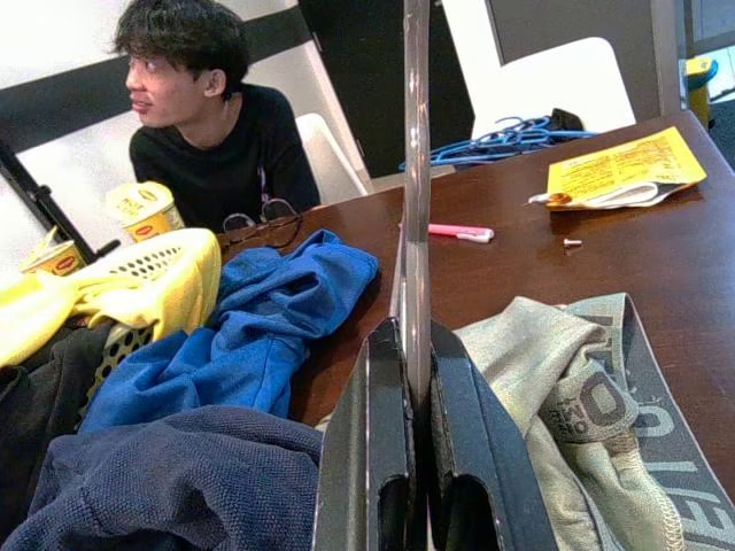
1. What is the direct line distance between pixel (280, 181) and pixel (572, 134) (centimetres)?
57
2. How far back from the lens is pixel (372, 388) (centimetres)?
8
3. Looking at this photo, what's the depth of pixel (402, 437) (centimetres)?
7
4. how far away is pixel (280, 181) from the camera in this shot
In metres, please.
1.00
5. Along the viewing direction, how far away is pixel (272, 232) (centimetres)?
71
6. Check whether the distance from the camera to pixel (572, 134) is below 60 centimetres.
Nope.
